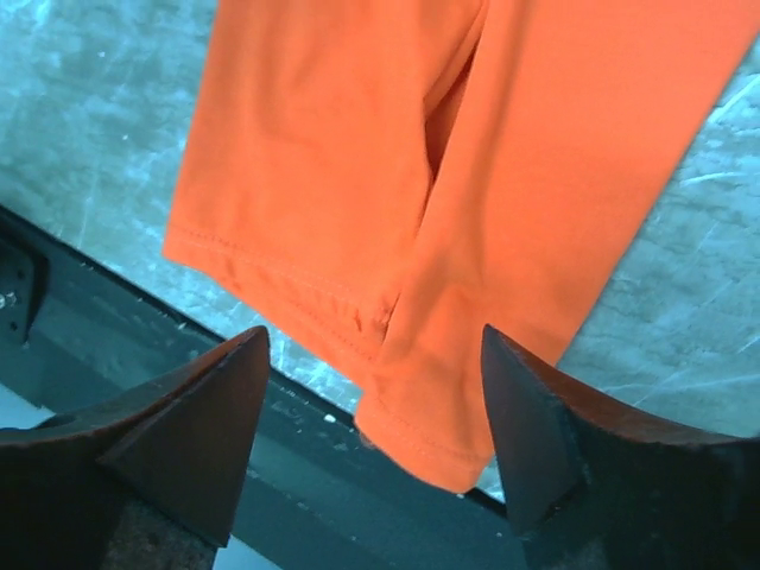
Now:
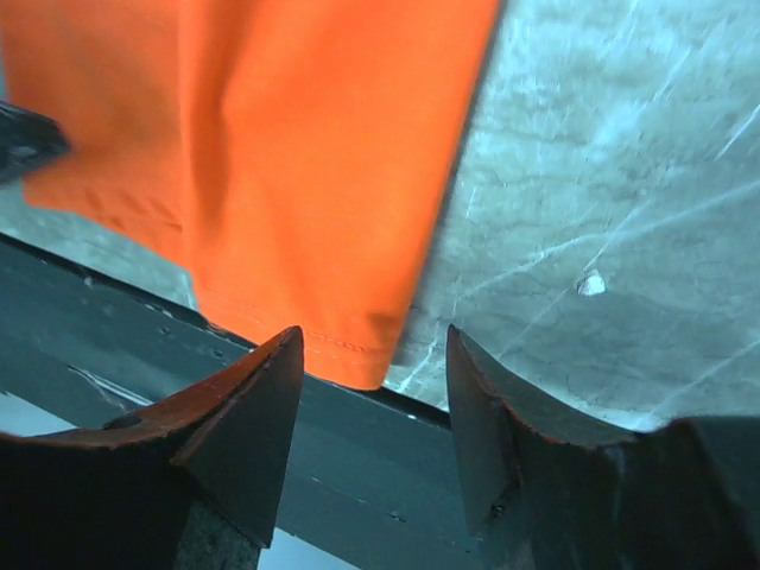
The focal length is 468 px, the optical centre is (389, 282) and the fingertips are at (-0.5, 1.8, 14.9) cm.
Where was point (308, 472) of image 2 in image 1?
[348, 530]
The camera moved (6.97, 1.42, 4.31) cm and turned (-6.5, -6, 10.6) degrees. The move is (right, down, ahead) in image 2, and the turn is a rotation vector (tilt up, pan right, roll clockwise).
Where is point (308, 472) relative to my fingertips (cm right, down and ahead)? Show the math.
Match in image 1: (348, 530)
Lens distortion: small
Corrected for the turn = (348, 530) rotated by (6.5, 6, -10.6) degrees = (437, 465)
Parallax in x = 437 - 308 = 129 px
Pixels from centre = 437 - 389 = 48 px
Depth = (focal length * move right - pixels from centre * move ahead) / parallax = (468 * 6.97 - 48 * 4.31) / 129 = (3261.96 - 206.88) / 129 = 3055.08 / 129 = 23.7 cm
Right of the camera = (x - centre x) * depth / focal length = (308 - 389) * 23.7 / 468 = -4.1 cm
Down from the camera = (y - centre y) * depth / focal length = (472 - 282) * 23.7 / 468 = 9.6 cm
From the fingertips = (right, down, depth) - fingertips = (-4.1, 9.6, 23.7) - (-0.5, 1.8, 14.9) = (-3.6, 7.8, 8.8) cm
If I closed now, would that point be between the fingertips? no
